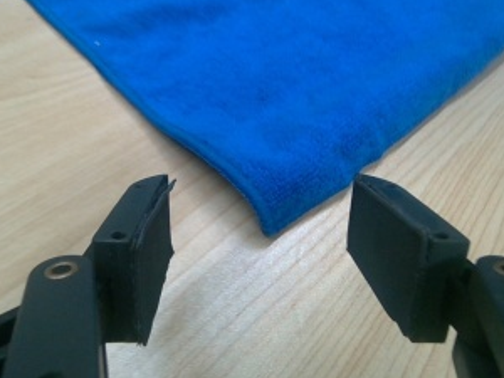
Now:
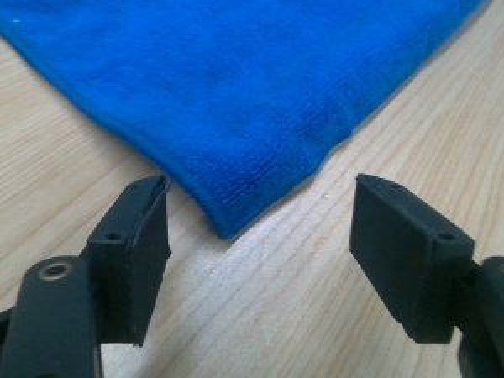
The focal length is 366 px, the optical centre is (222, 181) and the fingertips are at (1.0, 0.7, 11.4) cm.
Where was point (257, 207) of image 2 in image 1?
[297, 211]
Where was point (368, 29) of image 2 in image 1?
[400, 66]
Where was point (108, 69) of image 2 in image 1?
[172, 88]
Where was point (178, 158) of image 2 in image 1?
[236, 164]
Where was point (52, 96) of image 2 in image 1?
[125, 107]
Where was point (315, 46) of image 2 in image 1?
[352, 79]
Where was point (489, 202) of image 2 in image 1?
[503, 225]
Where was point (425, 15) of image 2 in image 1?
[452, 58]
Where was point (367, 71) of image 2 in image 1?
[398, 103]
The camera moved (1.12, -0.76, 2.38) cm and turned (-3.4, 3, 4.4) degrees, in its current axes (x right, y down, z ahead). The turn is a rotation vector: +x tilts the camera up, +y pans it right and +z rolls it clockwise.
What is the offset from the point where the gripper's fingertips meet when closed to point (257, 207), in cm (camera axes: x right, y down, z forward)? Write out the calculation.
Match in image 1: (297, 211)
Lens distortion: small
With the camera's turn undone = (297, 211) rotated by (3.4, -3, -4.4) degrees = (278, 184)
Disparity in y = 184 - 207 = -23 px
Pixels from centre = 184 - 181 = 3 px
Depth = (focal length × move down - pixels from centre × move ahead) / disparity = (366 × (-0.76) - 3 × 2.38) / (-23) = (-278.16 - 7.14) / (-23) = -285.3 / (-23) = 12.4 cm
Right of the camera = (x - centre x) × depth / focal length = (257 - 222) × 12.4 / 366 = 1.2 cm
Down from the camera = (y - centre y) × depth / focal length = (207 - 181) × 12.4 / 366 = 0.9 cm
From the fingertips = (right, down, depth) - fingertips = (1.2, 0.9, 12.4) - (1.0, 0.7, 11.4) = (0.2, 0.2, 1.0) cm
Between the fingers? maybe
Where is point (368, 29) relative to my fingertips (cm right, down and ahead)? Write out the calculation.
Match in image 1: (400, 66)
Lens distortion: small
With the camera's turn undone = (400, 66) rotated by (3.4, -3, -4.4) degrees = (370, 32)
Disparity in y = 32 - 29 = 3 px, too small to triangulate
Depth by eye ≈ 17.2 cm
Right of the camera = (x - centre x) × depth / focal length = (368 - 222) × 17.2 / 366 = 6.9 cm
Down from the camera = (y - centre y) × depth / focal length = (29 - 181) × 17.2 / 366 = -7.1 cm
From the fingertips = (right, down, depth) - fingertips = (6.9, -7.1, 17.2) - (1.0, 0.7, 11.4) = (5.9, -7.8, 5.8) cm
Between the fingers? no
